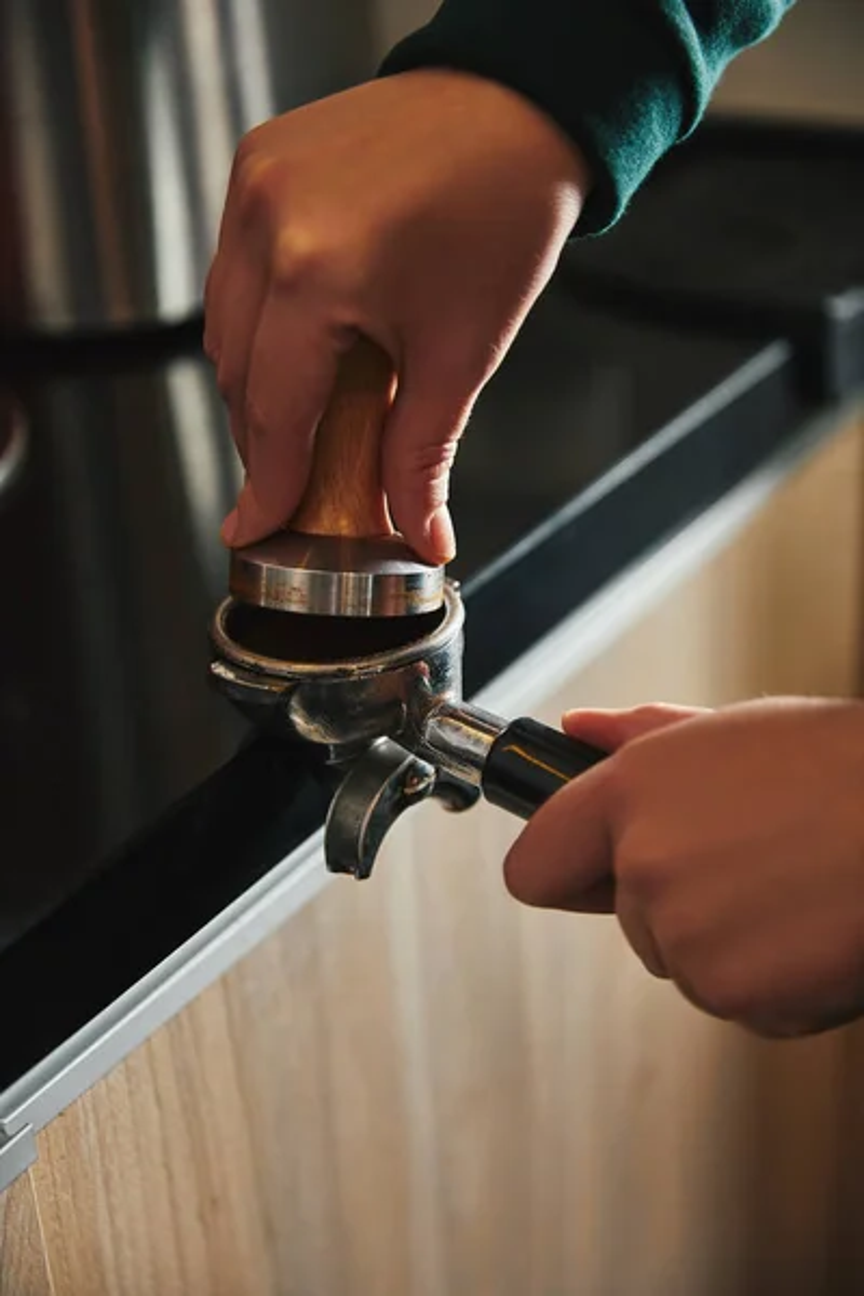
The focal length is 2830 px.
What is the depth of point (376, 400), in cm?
77.9
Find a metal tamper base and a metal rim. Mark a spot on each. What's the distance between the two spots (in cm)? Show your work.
Metal tamper base: pixel (335, 575), depth ~ 75.9 cm
Metal rim: pixel (348, 662), depth ~ 77.4 cm
Offset across the image ~ 2.3 cm
Depth offset = 77.4 - 75.9 = 1.5 cm
Straight-line distance = sqrt(offset across the image**2 + depth offset**2) = sqrt(2.3**2 + 1.5**2) = 2.7 cm
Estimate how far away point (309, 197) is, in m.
0.763
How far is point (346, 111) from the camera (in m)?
0.784
